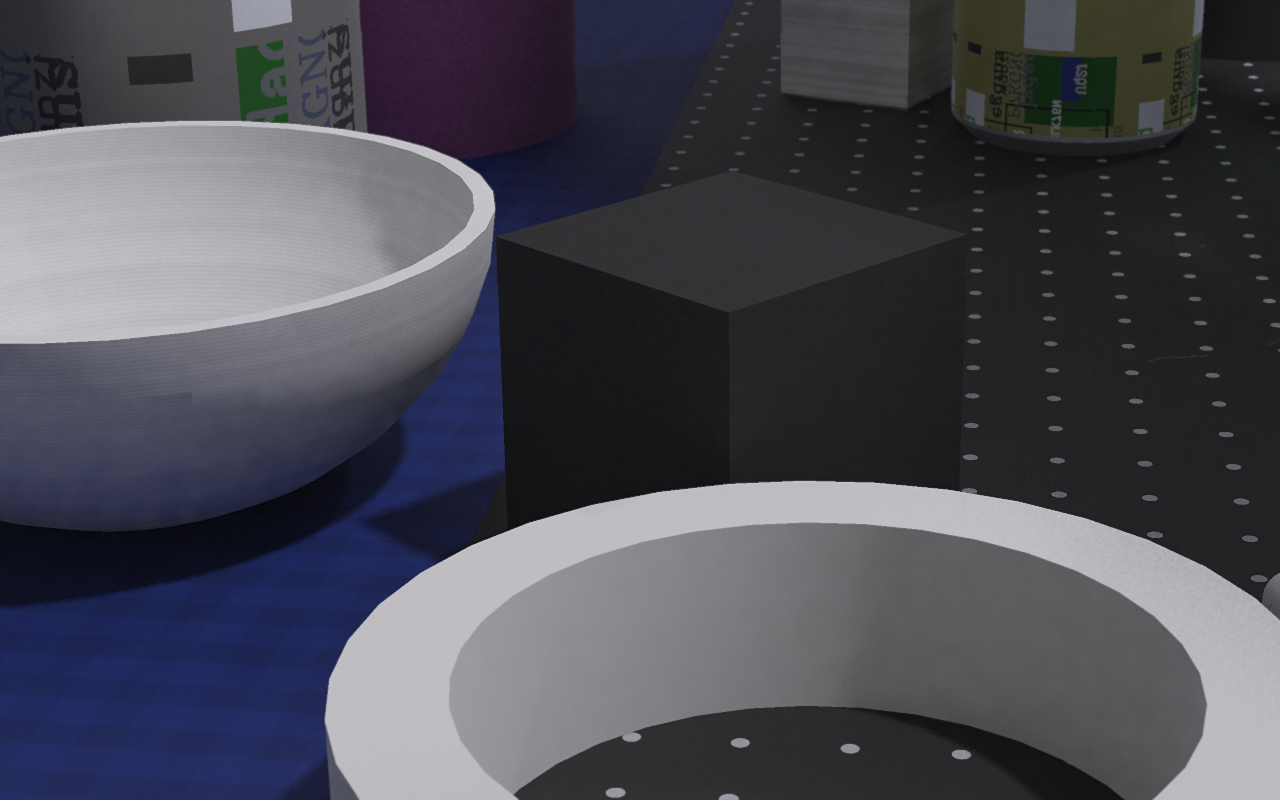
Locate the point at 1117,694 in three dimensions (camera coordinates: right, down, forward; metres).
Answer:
(0.052, 0.032, 0.266)

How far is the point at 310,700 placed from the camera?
0.966ft

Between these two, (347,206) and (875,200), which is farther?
(875,200)

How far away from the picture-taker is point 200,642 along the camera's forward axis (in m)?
0.310

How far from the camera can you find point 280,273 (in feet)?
1.298

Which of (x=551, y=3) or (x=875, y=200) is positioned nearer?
(x=875, y=200)

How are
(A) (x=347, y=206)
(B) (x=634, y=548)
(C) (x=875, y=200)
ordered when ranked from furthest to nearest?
1. (C) (x=875, y=200)
2. (A) (x=347, y=206)
3. (B) (x=634, y=548)

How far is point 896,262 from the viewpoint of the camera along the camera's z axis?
0.309 meters

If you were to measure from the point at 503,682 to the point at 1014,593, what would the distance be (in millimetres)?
59

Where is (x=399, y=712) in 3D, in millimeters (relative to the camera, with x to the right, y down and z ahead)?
(-24, 31, 240)

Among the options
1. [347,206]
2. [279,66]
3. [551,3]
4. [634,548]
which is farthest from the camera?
[551,3]

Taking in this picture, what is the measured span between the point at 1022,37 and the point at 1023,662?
0.832ft

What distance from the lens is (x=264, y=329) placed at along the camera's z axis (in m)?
0.307

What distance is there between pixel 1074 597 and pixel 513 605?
6.2 centimetres

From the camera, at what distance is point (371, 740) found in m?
0.235

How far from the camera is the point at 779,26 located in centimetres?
63.6

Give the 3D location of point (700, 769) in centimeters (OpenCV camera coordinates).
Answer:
(0.7, 4.2, 27.6)

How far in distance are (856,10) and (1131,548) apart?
0.296 metres

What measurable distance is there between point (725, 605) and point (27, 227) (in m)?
0.164

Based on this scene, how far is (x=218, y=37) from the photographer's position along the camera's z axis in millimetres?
417

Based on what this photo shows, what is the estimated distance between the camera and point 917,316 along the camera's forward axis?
0.315 metres

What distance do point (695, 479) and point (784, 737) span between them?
0.037m
